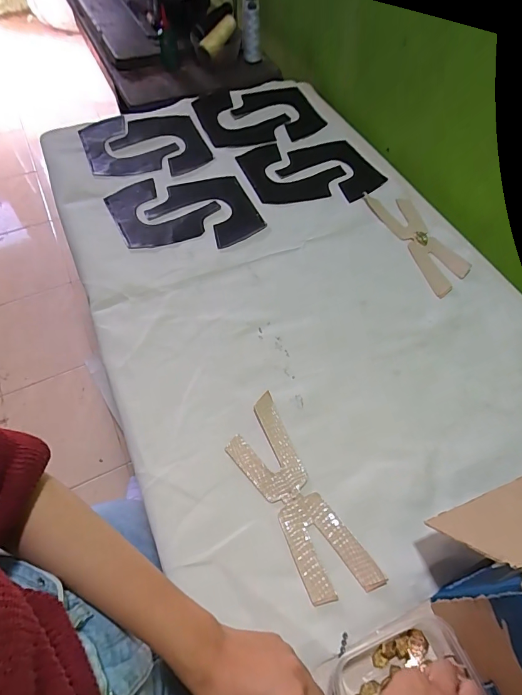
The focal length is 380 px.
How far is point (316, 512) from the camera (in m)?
0.43
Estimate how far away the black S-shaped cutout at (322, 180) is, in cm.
74.3
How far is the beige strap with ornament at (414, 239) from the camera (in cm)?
64.7
